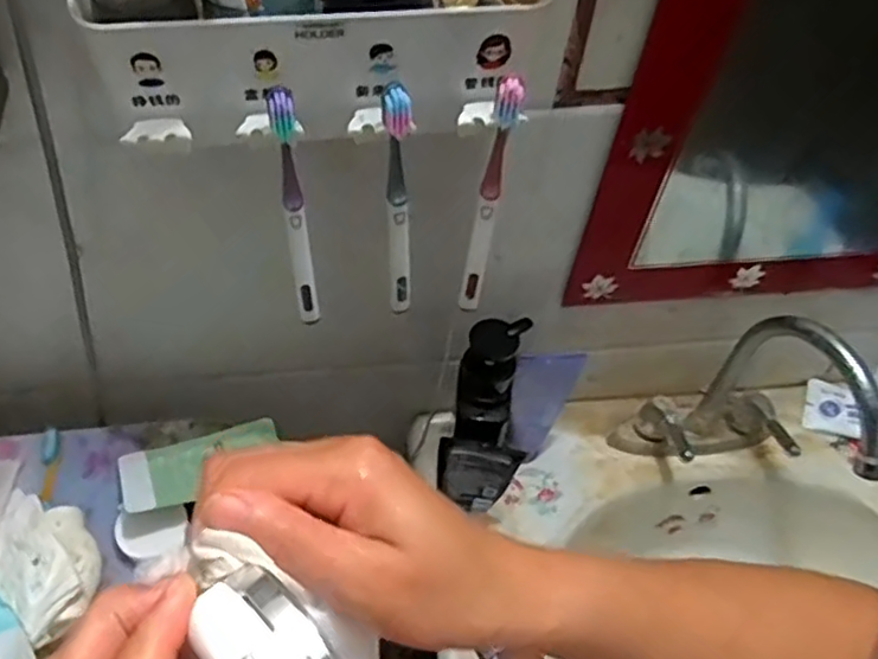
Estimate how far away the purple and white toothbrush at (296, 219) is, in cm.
46.2
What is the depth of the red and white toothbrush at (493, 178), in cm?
46.4
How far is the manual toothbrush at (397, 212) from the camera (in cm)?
46.3
